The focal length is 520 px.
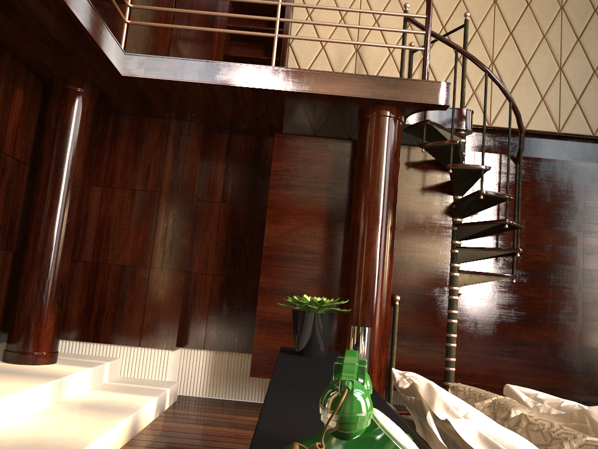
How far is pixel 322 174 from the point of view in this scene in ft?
12.7

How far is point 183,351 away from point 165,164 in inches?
60.2

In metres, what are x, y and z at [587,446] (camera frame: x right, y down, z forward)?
(0.56, 0.43, 1.00)

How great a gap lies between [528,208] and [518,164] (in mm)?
336

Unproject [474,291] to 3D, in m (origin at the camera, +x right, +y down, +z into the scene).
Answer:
(1.27, 0.48, 3.74)

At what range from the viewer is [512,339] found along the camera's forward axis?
12.1 ft

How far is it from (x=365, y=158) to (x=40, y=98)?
92.1 inches

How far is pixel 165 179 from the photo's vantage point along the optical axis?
13.7ft

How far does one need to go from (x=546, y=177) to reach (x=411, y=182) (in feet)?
3.33

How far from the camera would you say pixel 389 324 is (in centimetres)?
370

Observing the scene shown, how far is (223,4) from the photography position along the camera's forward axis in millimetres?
4374

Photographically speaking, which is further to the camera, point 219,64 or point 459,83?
point 459,83

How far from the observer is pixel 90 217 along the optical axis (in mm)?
4117

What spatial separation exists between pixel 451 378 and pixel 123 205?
9.21ft

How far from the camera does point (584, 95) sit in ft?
14.9

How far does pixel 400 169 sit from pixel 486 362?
59.6 inches

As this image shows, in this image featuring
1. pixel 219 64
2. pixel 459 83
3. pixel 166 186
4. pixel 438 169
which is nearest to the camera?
pixel 219 64

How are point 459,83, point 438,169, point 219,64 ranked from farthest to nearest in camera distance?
point 459,83 > point 438,169 > point 219,64

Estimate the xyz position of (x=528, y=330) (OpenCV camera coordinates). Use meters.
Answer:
(1.64, 0.76, 3.71)

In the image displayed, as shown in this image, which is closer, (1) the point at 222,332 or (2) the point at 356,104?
(2) the point at 356,104

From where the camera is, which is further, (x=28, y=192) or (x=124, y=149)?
(x=124, y=149)

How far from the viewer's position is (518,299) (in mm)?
3735

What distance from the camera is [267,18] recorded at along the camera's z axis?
3.56 m
